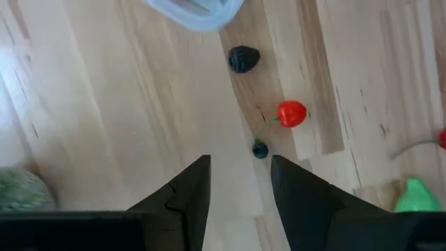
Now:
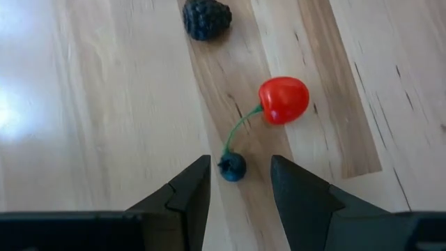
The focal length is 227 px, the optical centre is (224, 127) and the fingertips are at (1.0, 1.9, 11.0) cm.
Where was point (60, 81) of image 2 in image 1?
[143, 96]
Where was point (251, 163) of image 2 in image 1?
[270, 148]
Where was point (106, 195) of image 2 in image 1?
[181, 165]
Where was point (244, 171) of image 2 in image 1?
[266, 153]
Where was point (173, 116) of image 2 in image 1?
[222, 120]
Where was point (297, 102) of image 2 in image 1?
[299, 116]
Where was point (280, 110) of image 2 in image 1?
[289, 121]
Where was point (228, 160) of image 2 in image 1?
[257, 147]
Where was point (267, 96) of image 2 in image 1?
[282, 112]
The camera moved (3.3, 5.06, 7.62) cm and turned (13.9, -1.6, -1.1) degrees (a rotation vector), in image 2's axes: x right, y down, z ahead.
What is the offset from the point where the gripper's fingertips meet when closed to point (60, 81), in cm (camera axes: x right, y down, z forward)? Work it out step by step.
Same point in image 1: (143, 96)
Lens distortion: small
Without the rotation = (143, 96) rotated by (-13.9, 1.6, 1.1) degrees = (151, 150)
Parallax in x = 151 - 60 = 91 px
Pixels from centre = 151 - 224 = -73 px
Depth = (focal length · move right - pixels from centre · move ahead) / parallax = (227 · 3.3 - (-73) · 7.62) / 91 = (749.1 - (-556.26)) / 91 = 1305.36 / 91 = 14.3 cm
Right of the camera ≈ -10.5 cm
Down from the camera ≈ -3.0 cm
Offset = (right, down, depth) - fingertips = (-10.5, -3.0, 14.3) - (1.0, 1.9, 11.0) = (-11.5, -4.9, 3.3) cm
Between the fingers? no
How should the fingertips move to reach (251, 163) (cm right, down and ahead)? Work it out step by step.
Same point in image 1: (270, 148)
Lens distortion: small
Without the rotation = (270, 148) rotated by (-13.9, 1.6, 1.1) degrees = (278, 207)
Parallax in y = 207 - 163 = 44 px
Pixels from centre = 207 - 127 = 80 px
Depth = (focal length · move down - pixels from centre · move ahead) / parallax = (227 · 5.06 - 80 · 7.62) / 44 = (1148.62 - 609.6) / 44 = 539.02 / 44 = 12.3 cm
Right of the camera = (x - centre x) · depth / focal length = (251 - 224) · 12.3 / 227 = 1.5 cm
Down from the camera = (y - centre y) · depth / focal length = (163 - 127) · 12.3 / 227 = 2.0 cm
Offset = (right, down, depth) - fingertips = (1.5, 2.0, 12.3) - (1.0, 1.9, 11.0) = (0.5, 0.1, 1.3) cm
Between the fingers? maybe
